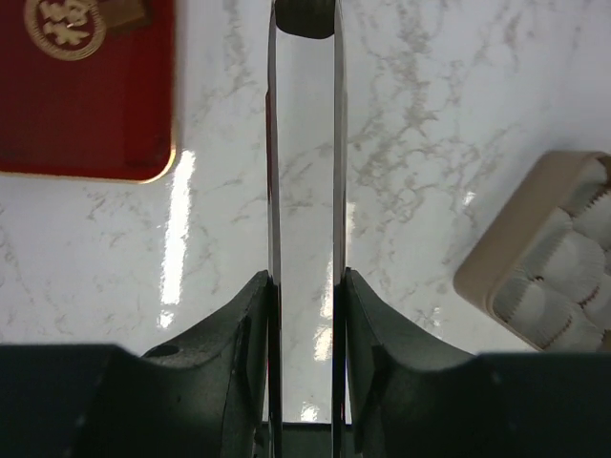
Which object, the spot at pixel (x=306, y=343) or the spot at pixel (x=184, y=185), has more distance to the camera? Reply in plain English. The spot at pixel (x=306, y=343) is deeper.
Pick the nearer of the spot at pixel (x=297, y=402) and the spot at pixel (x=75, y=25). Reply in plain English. The spot at pixel (x=75, y=25) is closer to the camera.
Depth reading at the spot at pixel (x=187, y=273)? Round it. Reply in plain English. 0.35 m from the camera.
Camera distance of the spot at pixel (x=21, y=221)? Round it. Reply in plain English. The camera is 0.31 m from the spot at pixel (x=21, y=221).
